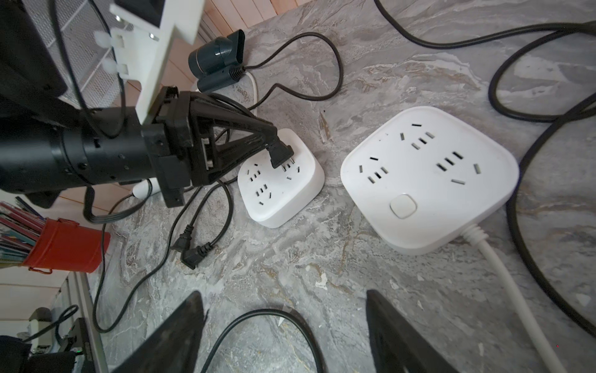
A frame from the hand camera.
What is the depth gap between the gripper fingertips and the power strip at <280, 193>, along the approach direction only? roughly 13.8 centimeters
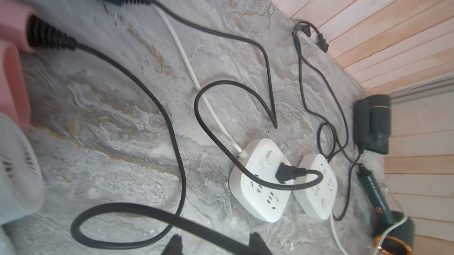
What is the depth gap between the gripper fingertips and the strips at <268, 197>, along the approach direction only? roughly 12.5 centimeters
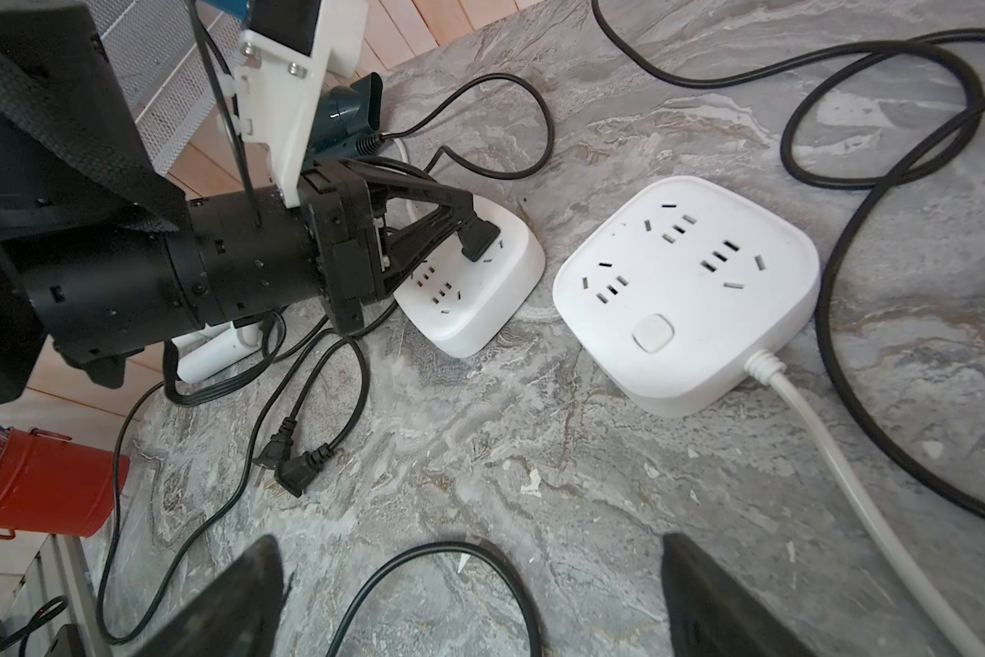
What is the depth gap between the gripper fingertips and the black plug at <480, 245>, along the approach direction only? roughly 20.3 centimeters
